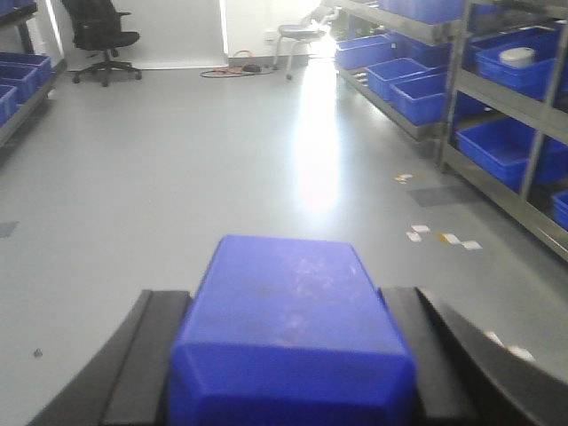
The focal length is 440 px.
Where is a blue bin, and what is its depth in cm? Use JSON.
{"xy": [288, 341], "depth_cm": 7.7}
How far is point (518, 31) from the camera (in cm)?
226.6
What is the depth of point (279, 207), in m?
2.128
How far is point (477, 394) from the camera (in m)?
0.076
